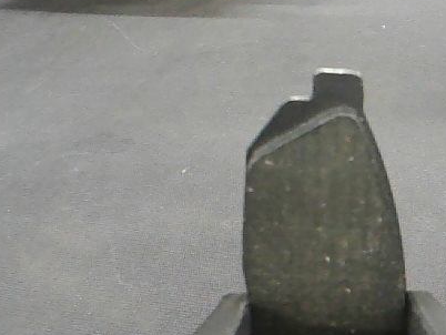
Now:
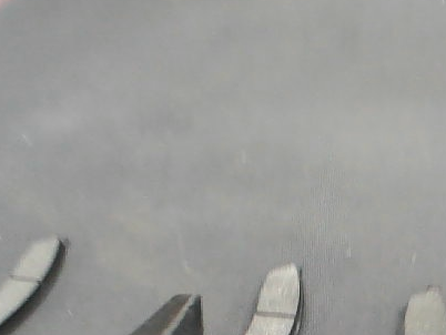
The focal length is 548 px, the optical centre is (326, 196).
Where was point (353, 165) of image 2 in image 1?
hidden
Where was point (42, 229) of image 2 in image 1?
out of view
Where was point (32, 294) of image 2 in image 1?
out of view
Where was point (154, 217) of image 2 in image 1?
[86, 231]
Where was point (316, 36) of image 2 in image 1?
[260, 58]
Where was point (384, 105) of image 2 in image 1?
hidden
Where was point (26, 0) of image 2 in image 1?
out of view
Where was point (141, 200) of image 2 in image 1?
[73, 214]
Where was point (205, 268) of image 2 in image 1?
[139, 279]
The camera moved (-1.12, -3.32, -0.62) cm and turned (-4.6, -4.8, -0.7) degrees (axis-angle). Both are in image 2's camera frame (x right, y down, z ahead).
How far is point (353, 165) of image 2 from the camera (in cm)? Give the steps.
In image 1: hidden, so can't triangulate
Depth ~ 55.7 cm
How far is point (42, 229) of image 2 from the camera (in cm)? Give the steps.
In image 1: out of view, so can't triangulate
Depth ~ 54.3 cm
